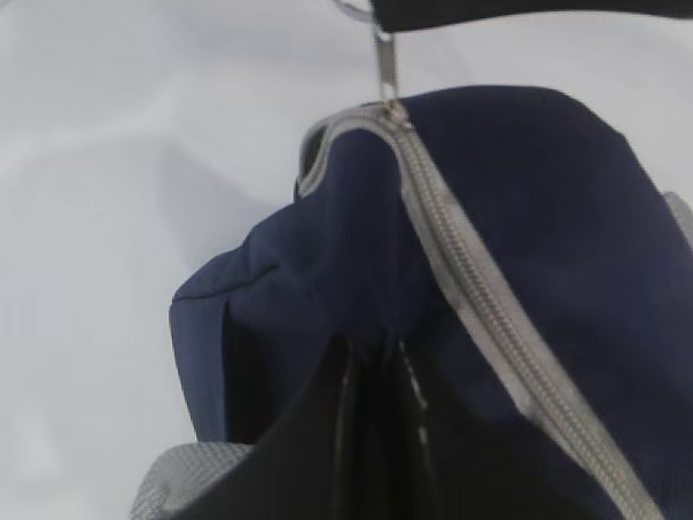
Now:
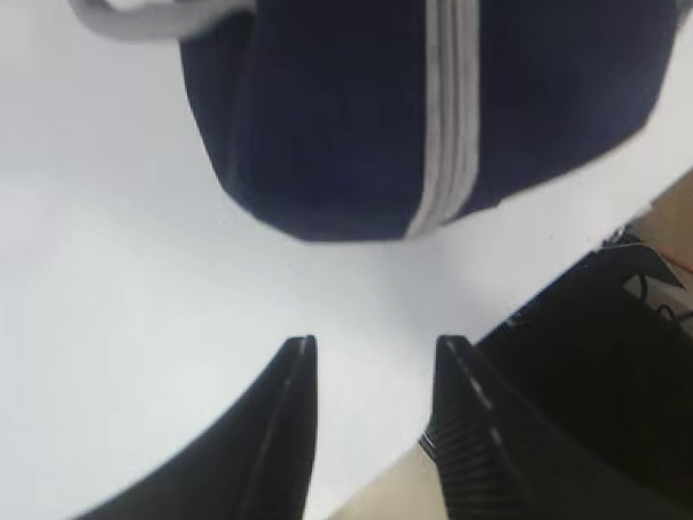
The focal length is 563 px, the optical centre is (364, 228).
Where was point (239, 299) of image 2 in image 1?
out of view
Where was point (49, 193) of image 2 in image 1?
out of view
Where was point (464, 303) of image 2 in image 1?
out of view
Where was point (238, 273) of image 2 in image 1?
out of view
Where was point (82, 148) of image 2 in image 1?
out of view
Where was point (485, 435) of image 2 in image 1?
on the gripper
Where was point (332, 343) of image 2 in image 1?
out of view
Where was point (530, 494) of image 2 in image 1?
on the gripper
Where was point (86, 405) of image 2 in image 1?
out of view
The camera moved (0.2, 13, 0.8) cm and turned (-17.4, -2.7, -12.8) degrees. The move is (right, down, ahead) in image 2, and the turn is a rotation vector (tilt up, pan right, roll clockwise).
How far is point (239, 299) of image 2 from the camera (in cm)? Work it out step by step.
In image 1: out of view, so can't triangulate
Estimated depth ≈ 36.7 cm
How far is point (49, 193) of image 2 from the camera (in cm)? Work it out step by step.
In image 1: out of view, so can't triangulate
Estimated depth ≈ 36.1 cm
